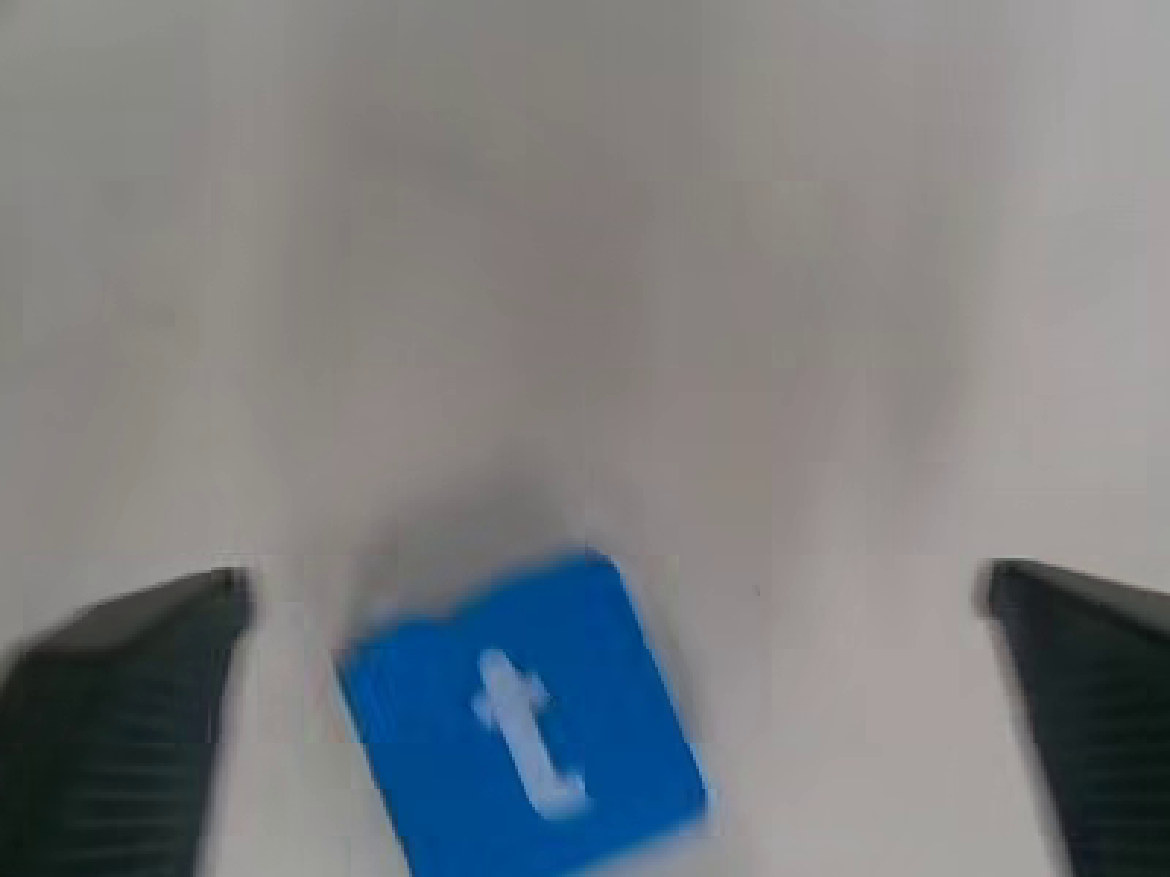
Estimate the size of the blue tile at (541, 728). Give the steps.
True span ≈ 3.0 cm
Endpoints: (384, 792), (661, 680)
Span in the image = √((661 − 384)² + (792 − 680)²) = 299 px
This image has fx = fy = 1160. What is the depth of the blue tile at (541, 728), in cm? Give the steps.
Distance from the camera = focal length × true span / span in the image = 1160 × 3.0 / 299 = 11.6 cm
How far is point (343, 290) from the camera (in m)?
0.14
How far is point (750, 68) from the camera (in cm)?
15.3
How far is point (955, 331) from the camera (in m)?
0.15
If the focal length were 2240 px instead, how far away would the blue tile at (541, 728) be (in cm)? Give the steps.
Distance from the camera = focal length × true span / span in the image = 2240 × 3.0 / 299 = 22.5 cm
